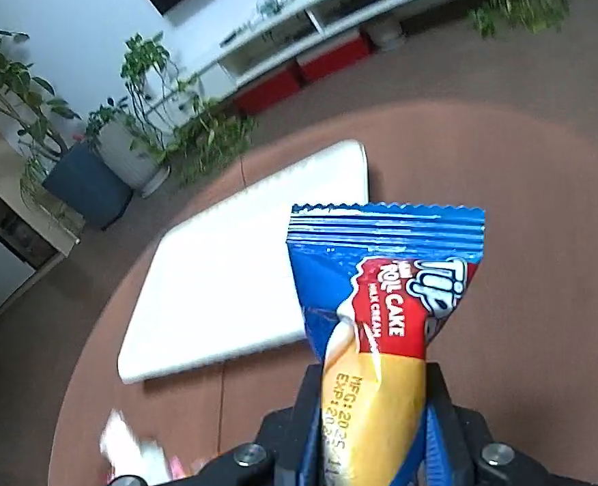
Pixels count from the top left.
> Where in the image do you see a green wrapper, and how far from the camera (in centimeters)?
I'd need a view that shows the green wrapper, and this one doesn't.
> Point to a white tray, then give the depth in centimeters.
(226,289), 37.2 centimetres
